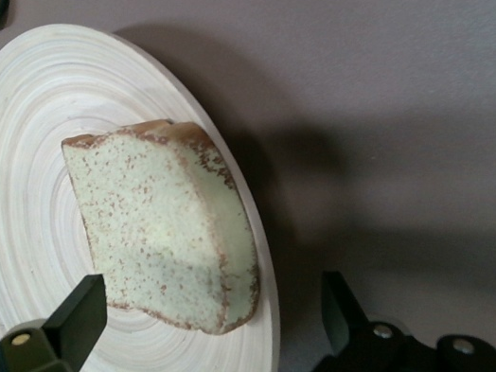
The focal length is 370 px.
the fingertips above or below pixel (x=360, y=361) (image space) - above
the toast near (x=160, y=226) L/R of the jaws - left
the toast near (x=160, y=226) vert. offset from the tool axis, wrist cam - up by 0.7 inches
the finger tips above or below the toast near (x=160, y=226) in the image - below
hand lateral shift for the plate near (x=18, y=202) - left by 6.5 inches
